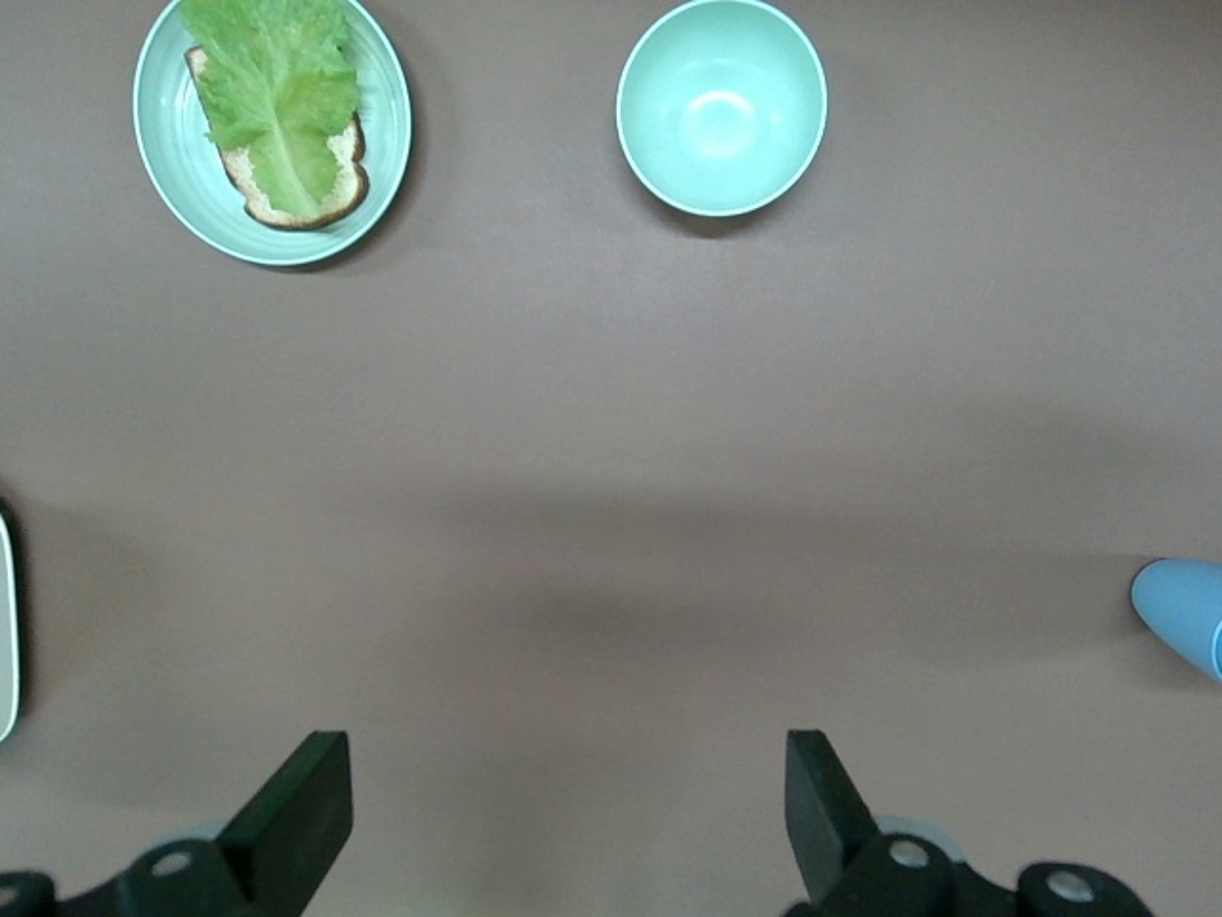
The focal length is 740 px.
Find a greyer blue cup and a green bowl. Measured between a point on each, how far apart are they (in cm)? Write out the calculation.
Greyer blue cup: at (1177, 593), depth ≈ 51.3 cm
Green bowl: at (722, 86), depth ≈ 51.2 cm
Offset across the image ≈ 47.6 cm
Depth offset = 51.3 - 51.2 = 0.1 cm
Distance = √(offset across the image² + depth offset²) = √(47.6² + 0.1²) = 47.6 cm
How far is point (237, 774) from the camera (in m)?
0.64
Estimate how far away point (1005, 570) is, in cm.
56.9
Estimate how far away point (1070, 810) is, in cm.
59.8
